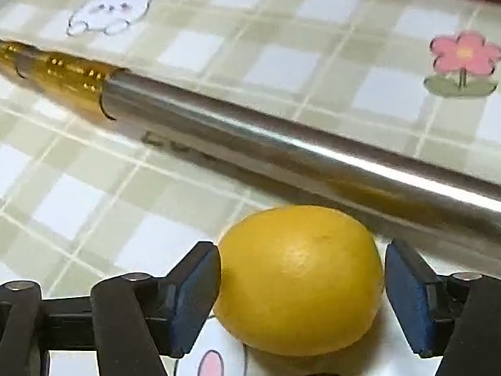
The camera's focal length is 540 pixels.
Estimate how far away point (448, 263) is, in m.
0.208
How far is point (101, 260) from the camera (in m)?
0.234
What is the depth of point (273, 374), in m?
0.188
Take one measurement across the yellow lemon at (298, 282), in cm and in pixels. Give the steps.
True size ~ 5.1 cm
Edges: (295, 357), (303, 206)
Size in the image = sqrt((303 - 295)**2 + (357 - 206)**2) = 151 px
